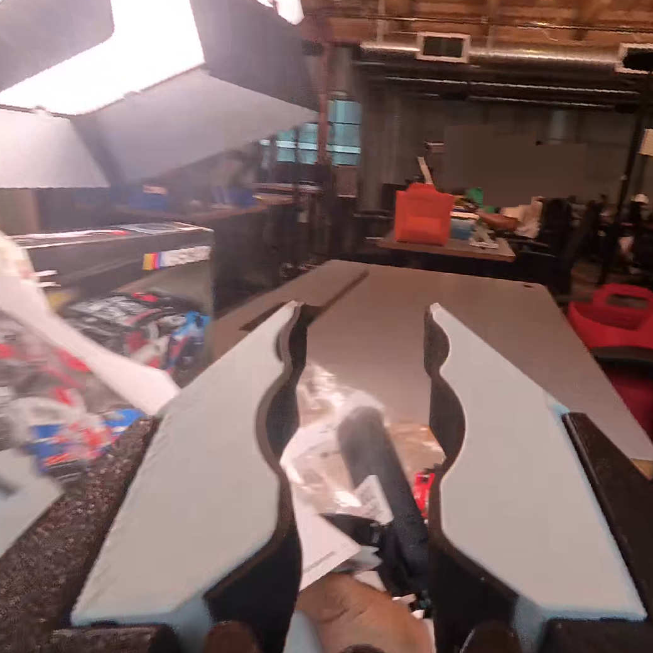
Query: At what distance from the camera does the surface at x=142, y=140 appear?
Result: 0.560 m
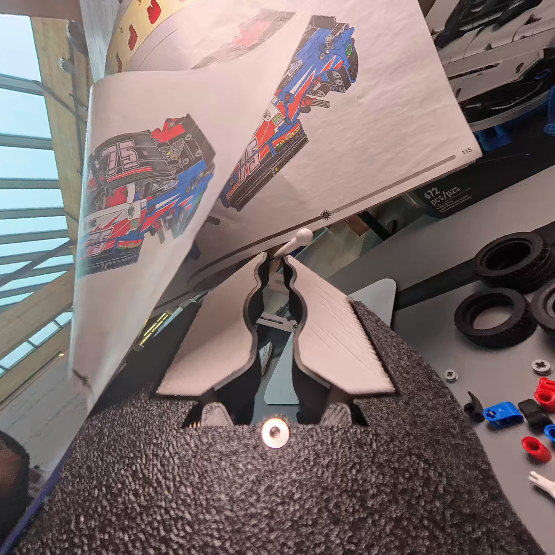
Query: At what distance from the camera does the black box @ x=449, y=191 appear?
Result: 0.280 m
